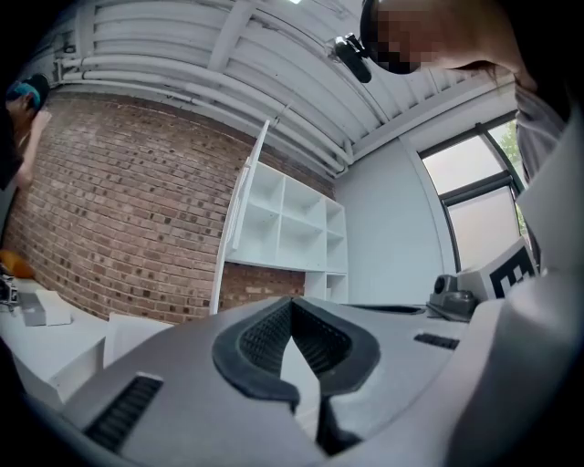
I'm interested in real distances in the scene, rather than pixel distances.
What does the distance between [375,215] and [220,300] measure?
5.265 feet

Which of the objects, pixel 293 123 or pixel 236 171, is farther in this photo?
pixel 293 123

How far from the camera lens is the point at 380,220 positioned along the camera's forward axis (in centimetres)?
128.0

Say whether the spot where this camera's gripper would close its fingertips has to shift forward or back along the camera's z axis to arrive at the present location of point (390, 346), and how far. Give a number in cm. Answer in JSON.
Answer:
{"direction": "back", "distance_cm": 7.0}

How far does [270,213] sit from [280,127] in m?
0.93

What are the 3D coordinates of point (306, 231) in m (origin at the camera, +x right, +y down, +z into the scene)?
(0.120, -0.012, 1.120)

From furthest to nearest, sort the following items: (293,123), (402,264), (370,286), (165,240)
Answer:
1. (293,123)
2. (370,286)
3. (402,264)
4. (165,240)

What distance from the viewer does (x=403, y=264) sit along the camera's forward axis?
1.00 m

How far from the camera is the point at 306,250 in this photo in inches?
46.11

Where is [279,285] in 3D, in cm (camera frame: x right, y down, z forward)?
(-9.7, 43.8, 108.2)

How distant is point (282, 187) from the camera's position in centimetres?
93.0

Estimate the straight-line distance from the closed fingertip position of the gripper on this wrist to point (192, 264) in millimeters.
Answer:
910

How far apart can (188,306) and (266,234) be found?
69.5cm

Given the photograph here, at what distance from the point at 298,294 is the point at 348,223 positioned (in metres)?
1.02

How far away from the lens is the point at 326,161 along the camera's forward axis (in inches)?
59.03

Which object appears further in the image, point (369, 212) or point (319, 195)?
point (369, 212)

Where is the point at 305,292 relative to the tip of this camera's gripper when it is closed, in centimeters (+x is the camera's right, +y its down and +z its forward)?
(10.7, 44.8, 98.5)

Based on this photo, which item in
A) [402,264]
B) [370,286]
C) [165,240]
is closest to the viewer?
[165,240]

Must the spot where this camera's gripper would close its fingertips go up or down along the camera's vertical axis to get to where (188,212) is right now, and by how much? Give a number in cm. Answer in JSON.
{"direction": "up", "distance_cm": 19.2}

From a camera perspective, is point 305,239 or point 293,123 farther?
point 293,123

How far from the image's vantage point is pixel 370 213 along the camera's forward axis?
1.40 m

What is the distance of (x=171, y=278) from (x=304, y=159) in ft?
5.83

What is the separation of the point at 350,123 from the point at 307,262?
1706 mm

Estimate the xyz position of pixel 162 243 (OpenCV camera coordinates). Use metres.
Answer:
(-0.791, 0.064, 0.664)

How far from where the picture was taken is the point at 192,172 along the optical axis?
2.799 ft

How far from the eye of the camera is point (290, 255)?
1.11 metres

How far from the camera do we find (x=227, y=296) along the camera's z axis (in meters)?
0.83
